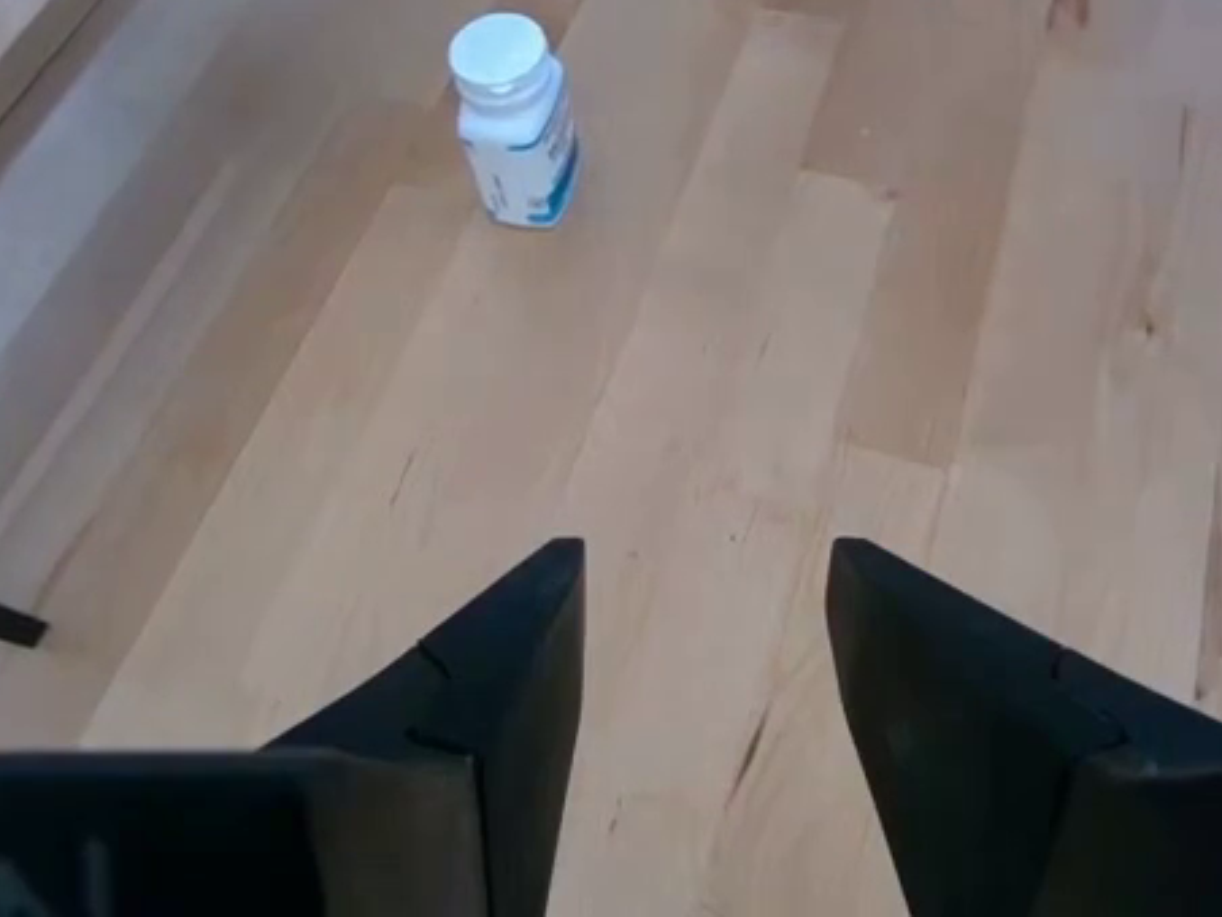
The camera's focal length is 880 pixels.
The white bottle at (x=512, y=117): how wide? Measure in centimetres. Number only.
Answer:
5.0
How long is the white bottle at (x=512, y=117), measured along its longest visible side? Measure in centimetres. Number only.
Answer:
8.9
